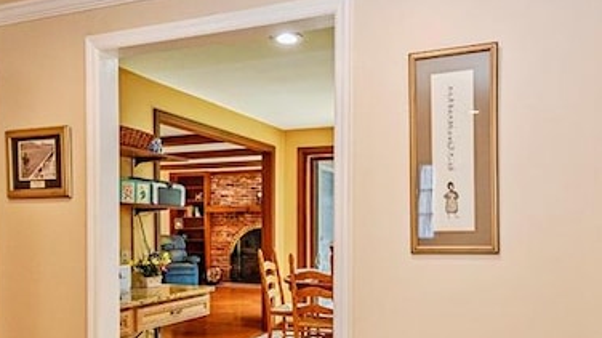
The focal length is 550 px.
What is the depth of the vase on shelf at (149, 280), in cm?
420.1
